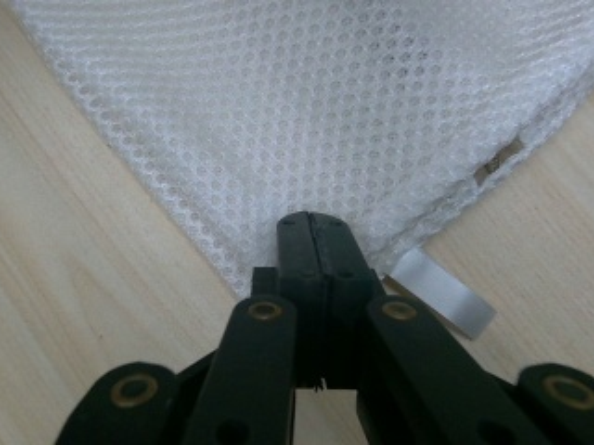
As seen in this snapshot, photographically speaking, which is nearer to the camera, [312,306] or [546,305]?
[312,306]

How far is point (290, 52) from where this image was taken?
0.349 feet

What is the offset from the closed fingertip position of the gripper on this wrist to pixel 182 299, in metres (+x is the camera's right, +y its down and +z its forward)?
(-0.036, 0.014, 0.003)

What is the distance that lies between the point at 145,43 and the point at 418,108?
7.5cm

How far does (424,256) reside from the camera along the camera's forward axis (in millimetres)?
103

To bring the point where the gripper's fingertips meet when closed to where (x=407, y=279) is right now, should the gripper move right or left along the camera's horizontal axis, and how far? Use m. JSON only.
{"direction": "right", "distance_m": 0.025}

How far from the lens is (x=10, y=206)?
118 millimetres

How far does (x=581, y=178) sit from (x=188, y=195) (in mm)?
107

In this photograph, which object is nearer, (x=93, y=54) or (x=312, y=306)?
(x=312, y=306)

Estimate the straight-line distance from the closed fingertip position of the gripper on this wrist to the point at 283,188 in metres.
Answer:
0.020

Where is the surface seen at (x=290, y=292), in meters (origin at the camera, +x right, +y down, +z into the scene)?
(-0.001, 0.012, 0.070)

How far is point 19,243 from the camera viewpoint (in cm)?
11.7

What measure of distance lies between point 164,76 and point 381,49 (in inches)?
2.28

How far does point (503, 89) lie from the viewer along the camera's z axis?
0.341 feet

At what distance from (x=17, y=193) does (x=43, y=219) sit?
0.039 ft

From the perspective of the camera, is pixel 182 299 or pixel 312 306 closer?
pixel 312 306

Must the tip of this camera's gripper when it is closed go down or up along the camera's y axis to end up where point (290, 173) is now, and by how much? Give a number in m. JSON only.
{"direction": "up", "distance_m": 0.021}

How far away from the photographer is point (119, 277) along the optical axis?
0.116m

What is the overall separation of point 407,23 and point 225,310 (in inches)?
3.60

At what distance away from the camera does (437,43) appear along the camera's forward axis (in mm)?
105

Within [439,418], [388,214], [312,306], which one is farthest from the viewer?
[388,214]

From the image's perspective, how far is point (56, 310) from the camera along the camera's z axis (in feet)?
0.382

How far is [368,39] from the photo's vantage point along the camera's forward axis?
0.105 m

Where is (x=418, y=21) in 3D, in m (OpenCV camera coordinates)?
(0.031, -0.052, 0.105)

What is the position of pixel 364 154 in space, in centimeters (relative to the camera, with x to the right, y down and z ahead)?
(1.7, -1.7, 10.5)

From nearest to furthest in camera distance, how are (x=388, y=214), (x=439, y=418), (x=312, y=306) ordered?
(x=439, y=418) → (x=312, y=306) → (x=388, y=214)
